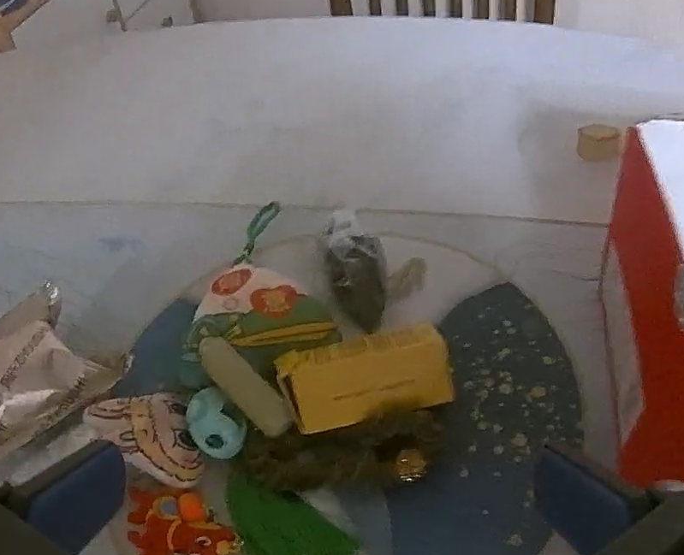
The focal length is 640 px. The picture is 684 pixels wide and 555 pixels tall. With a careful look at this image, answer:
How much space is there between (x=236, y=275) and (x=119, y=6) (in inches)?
36.43

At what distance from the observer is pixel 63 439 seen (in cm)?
31.1

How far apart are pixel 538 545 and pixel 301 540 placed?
10.2 cm

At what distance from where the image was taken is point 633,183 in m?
0.264

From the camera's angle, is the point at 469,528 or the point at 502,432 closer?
the point at 469,528

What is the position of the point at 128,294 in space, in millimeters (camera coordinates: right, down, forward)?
(-133, 10, 384)

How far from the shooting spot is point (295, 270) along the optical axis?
379mm

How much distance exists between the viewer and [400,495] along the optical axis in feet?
0.893

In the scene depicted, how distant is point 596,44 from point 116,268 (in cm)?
46.5

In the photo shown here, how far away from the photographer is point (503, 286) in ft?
1.154

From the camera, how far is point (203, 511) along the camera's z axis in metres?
0.264

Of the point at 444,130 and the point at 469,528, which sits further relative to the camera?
the point at 444,130

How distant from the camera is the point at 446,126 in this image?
1.530 feet

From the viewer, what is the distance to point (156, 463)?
0.878ft

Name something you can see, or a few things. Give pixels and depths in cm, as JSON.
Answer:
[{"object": "silver packet", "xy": [30, 374], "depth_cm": 29.5}, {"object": "red toy", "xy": [175, 528], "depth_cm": 25.7}, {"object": "embroidered pouch", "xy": [261, 315], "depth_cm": 30.5}, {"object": "dark bag", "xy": [355, 272], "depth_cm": 32.9}, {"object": "yellow box", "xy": [364, 379], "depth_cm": 27.9}, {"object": "green tassel", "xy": [295, 528], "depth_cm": 26.2}]

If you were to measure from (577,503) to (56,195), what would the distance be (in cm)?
47.1

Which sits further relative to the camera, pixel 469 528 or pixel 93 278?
pixel 93 278

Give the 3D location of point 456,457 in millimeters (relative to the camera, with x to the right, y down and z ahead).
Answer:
(53, 83, 282)
